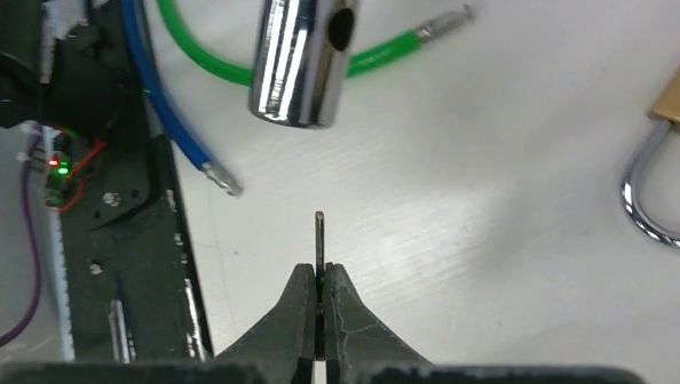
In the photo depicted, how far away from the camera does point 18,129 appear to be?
1.501 ft

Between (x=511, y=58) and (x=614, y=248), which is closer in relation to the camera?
(x=614, y=248)

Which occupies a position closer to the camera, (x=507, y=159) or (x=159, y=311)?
(x=507, y=159)

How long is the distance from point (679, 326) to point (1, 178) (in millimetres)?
526

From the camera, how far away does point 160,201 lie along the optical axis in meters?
0.356

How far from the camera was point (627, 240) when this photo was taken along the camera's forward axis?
23.0cm

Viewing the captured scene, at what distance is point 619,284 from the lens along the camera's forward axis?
0.744 ft

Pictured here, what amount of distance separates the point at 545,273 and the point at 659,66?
0.372 feet

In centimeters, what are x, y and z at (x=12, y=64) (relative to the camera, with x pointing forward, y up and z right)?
(28.4, 7.4, -19.0)

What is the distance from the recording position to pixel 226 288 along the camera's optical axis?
0.317 meters

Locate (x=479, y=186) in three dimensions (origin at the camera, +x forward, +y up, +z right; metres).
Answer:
(0.265, 0.002, 0.074)

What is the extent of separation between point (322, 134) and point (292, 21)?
191mm

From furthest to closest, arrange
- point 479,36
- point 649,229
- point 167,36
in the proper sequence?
point 167,36, point 479,36, point 649,229

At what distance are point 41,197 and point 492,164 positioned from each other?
1.136ft

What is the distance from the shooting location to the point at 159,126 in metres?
0.379

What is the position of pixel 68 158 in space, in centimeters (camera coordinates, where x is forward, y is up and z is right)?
(39.6, 2.7, -22.0)

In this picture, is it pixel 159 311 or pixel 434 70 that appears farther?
pixel 159 311

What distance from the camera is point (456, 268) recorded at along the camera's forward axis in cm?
26.0

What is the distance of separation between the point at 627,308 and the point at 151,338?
0.285 m

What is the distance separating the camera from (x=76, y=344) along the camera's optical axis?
0.357 m

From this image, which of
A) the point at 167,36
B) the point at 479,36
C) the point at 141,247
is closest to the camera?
the point at 479,36

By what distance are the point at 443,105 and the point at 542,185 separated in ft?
0.233

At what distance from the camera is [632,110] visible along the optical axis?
243mm
